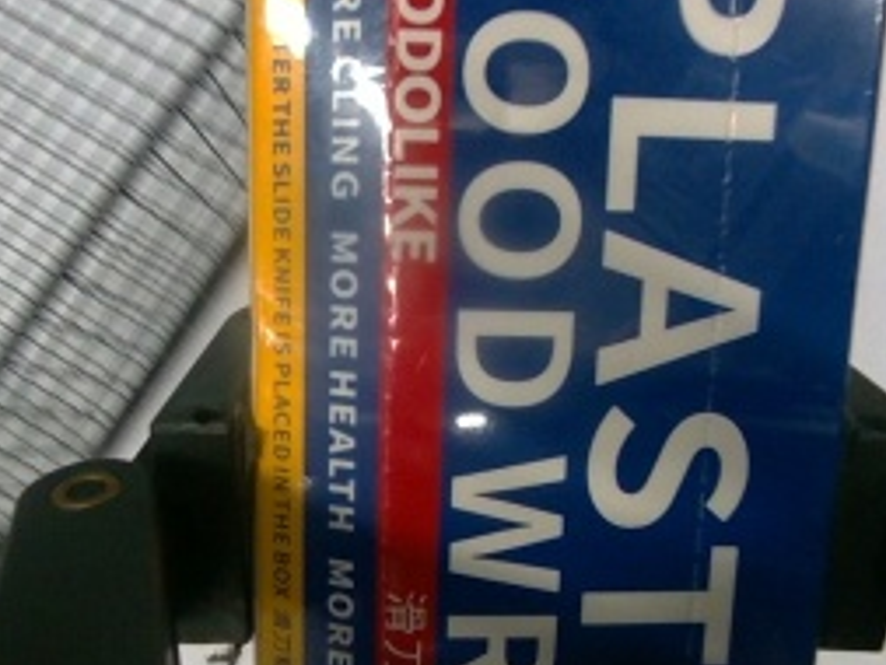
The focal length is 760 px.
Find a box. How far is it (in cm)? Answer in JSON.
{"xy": [565, 78], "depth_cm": 5.5}
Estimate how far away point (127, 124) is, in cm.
29.8
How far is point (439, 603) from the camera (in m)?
0.061
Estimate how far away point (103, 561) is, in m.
0.054
